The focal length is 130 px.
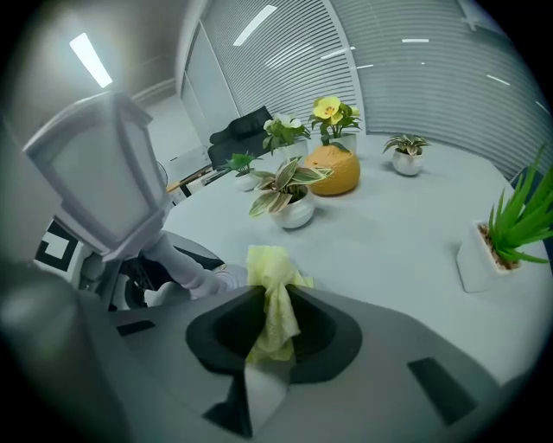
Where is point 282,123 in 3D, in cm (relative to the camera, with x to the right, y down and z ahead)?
(2.0, -23.2, 27.2)

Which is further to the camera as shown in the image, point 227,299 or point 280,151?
point 280,151

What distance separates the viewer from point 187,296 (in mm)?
135

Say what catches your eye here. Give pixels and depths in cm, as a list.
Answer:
- bunched yellow cloth (273, 298): 9.4 cm

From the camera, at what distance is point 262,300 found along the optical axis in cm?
9.2

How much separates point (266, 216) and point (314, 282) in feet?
0.433

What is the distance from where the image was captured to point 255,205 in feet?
0.447

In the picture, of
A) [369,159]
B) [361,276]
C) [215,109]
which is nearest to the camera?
[361,276]

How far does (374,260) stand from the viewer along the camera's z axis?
0.110 metres

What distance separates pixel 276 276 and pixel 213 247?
0.144 m

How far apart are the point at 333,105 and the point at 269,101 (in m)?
0.886

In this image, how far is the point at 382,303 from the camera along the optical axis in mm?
80

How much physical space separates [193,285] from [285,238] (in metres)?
0.118

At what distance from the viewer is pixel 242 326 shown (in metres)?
0.069

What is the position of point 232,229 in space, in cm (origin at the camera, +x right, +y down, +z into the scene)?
(-7.5, 1.8, 22.2)

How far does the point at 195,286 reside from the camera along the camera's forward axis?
0.084 m

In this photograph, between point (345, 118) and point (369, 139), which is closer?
point (345, 118)

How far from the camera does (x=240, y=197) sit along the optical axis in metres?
0.314
